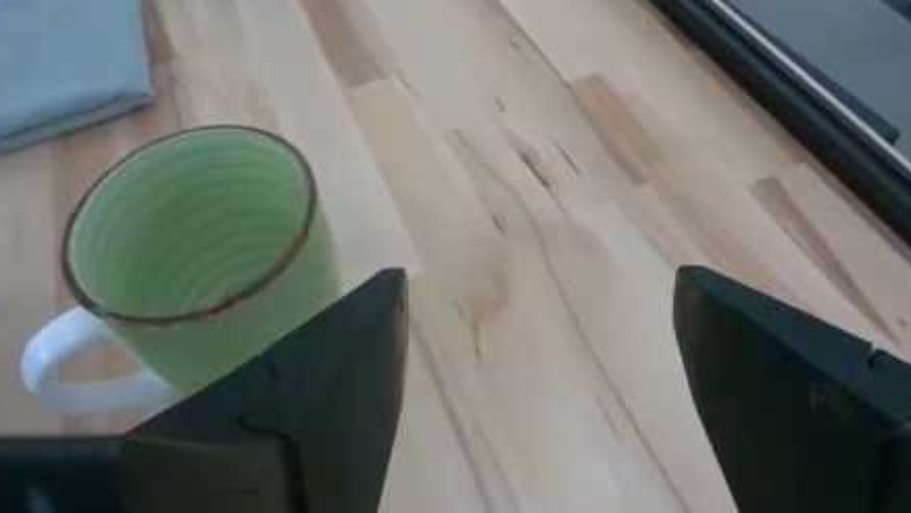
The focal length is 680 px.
- Which side edge of the image, right or left, would the light green mug reach if pushed sideways along the longest route out?
- right
- If someone blew on the light green mug from the side facing the middle of the photo, which way would it drift in the image, right or left?
- left
- Looking at this photo's reflection in a mirror, which side of the picture is the handle on, right or left?
- right
- If a plan requires the handle to be right of the gripper in the camera view, is that requirement met?
- no
- With x growing to the right, is centre_x minus the grey cloth near (28,67)'s x less than zero?
- no
